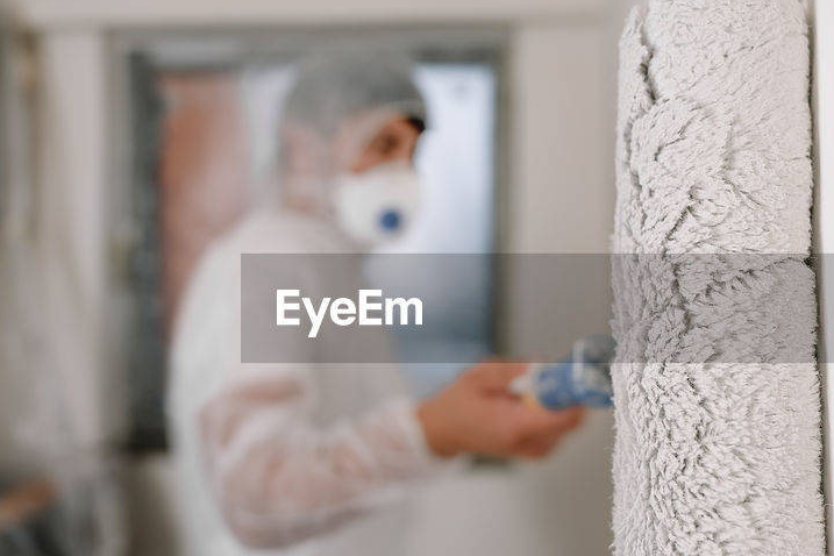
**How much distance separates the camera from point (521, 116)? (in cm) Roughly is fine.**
130 centimetres

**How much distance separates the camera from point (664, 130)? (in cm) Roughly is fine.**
62 centimetres

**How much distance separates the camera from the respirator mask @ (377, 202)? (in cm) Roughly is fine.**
104 centimetres

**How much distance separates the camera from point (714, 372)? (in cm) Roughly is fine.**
60 centimetres

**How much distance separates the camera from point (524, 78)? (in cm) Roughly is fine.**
132 centimetres

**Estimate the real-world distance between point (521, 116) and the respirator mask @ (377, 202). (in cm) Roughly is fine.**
36 centimetres

